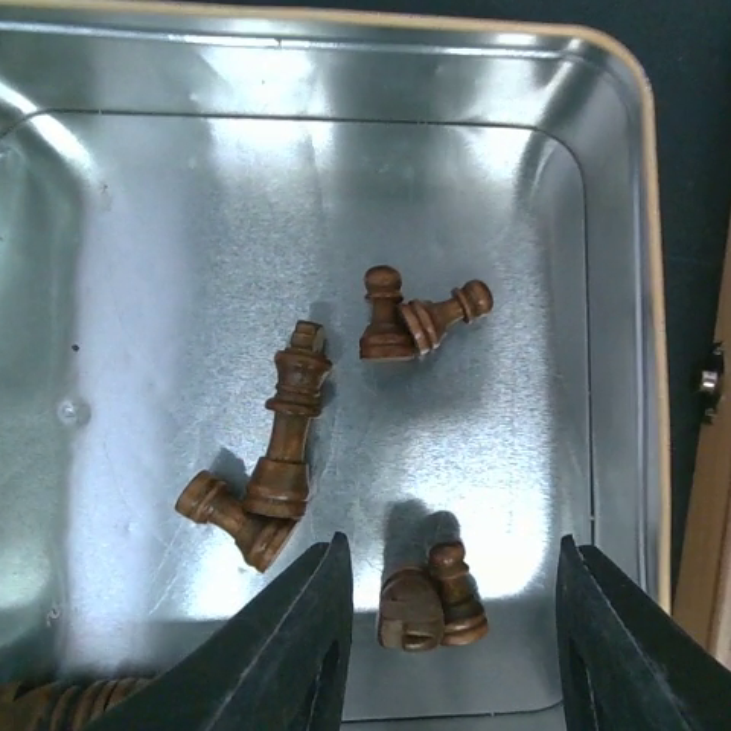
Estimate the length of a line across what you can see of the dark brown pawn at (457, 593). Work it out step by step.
True size ≈ 2.7 cm
Edge pixels: (448, 542), (466, 643)
Apparent size = √((466 - 448)² + (643 - 542)²) = 103 px
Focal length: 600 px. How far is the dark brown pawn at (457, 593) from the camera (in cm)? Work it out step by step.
Distance from the camera = focal length × true size / apparent size = 600 × 2.7 / 103 = 15.7 cm
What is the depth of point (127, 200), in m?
0.181
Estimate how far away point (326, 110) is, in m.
0.184
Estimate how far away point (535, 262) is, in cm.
19.0
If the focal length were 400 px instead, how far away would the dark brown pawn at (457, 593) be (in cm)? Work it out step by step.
Distance from the camera = focal length × true size / apparent size = 400 × 2.7 / 103 = 10.5 cm
